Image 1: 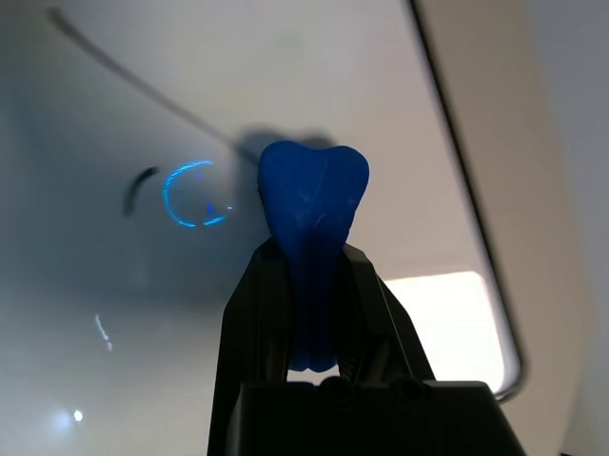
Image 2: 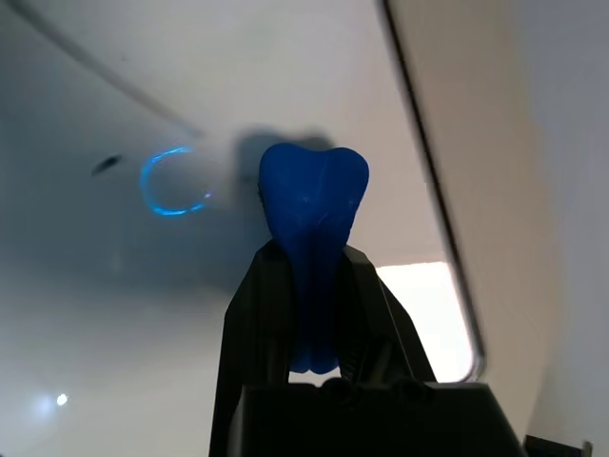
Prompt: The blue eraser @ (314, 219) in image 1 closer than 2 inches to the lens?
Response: Nope

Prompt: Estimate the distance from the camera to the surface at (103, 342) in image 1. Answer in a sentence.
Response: Along the camera's viewing axis, the surface at (103, 342) in image 1 is 5.7 inches out.

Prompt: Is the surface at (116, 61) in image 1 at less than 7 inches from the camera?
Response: Yep

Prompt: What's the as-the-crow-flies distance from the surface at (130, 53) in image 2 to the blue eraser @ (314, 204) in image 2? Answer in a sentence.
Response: Measured in 3D, the distance from the surface at (130, 53) in image 2 to the blue eraser @ (314, 204) in image 2 is 3.3 inches.

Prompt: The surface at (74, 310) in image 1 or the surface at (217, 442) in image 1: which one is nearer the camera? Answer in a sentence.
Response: From the camera's viewpoint, the closer of the surface at (74, 310) in image 1 and the surface at (217, 442) in image 1 is the surface at (217, 442) in image 1.

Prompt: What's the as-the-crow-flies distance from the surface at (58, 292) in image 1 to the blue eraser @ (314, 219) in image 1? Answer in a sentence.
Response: The real-world distance between the surface at (58, 292) in image 1 and the blue eraser @ (314, 219) in image 1 is approximately 3.9 inches.

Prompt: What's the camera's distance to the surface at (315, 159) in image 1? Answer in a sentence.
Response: The surface at (315, 159) in image 1 has a depth from the camera of 4.8 inches.

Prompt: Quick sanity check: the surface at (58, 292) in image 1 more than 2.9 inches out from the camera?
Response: Yep

